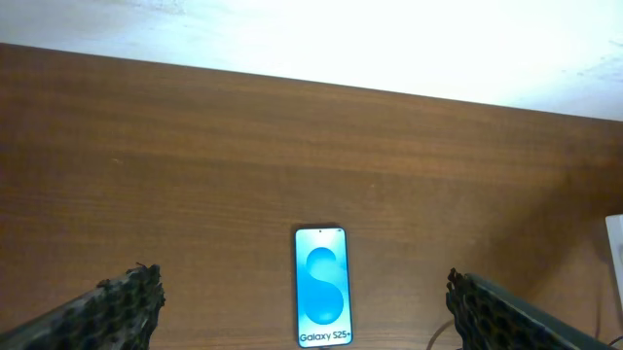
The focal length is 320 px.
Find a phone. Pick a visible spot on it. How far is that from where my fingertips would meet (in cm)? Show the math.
Where the fingertips would meet: at (309, 287), depth ~ 9.5 cm
Phone: at (323, 288), depth ~ 43.9 cm
Ahead = object depth - fingertip depth = 43.9 - 9.5 = 34.4 cm
Right of the fingertips ~ 1.7 cm
Down from the fingertips ~ 12.3 cm
Distance = sqrt(ahead**2 + right**2 + down**2) = sqrt(34.4**2 + 1.7**2 + 12.3**2) = 36.6 cm
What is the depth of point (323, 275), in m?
0.444
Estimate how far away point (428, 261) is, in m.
0.485
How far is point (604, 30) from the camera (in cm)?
39.4
